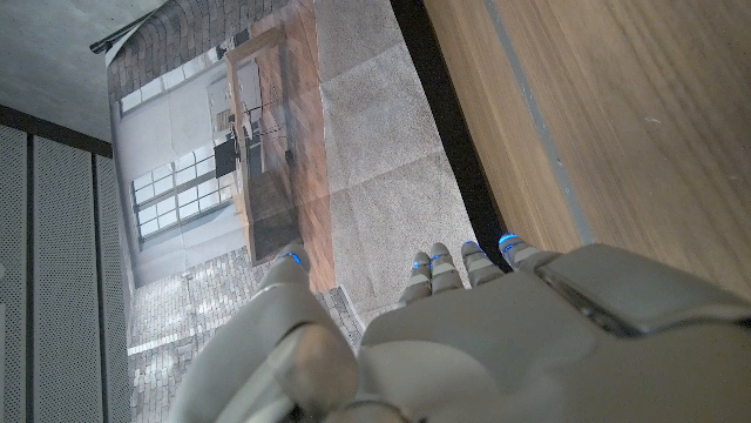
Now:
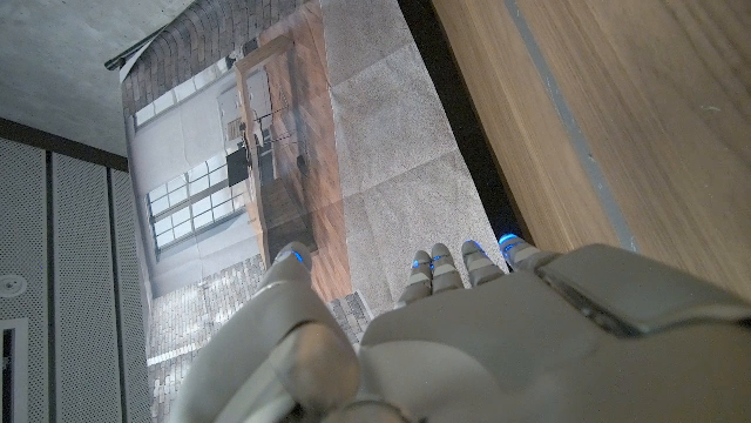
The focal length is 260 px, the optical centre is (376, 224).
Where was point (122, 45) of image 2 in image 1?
[109, 28]
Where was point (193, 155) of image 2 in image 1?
[180, 145]
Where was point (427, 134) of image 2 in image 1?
[414, 134]
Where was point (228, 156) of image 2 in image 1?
[216, 147]
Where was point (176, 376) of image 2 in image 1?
[157, 366]
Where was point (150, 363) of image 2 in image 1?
[131, 353]
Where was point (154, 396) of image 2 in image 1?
[134, 386]
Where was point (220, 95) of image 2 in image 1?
[209, 85]
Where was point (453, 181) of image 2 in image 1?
[437, 181]
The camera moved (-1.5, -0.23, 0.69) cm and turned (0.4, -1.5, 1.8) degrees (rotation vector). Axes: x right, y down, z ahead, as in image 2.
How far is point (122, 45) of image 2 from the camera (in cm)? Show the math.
Match in image 1: (109, 28)
Lens distortion: small, but non-square pixels can throw off triangulation
Estimated depth ≈ 86.7 cm
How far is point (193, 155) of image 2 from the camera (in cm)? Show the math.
Match in image 1: (180, 145)
Lens distortion: small
With the camera's turn undone = (180, 145) rotated by (-0.4, 1.5, -1.8) degrees = (189, 154)
Disparity in x = 189 - 193 = -4 px, too small to triangulate
Estimated depth ≈ 65.0 cm
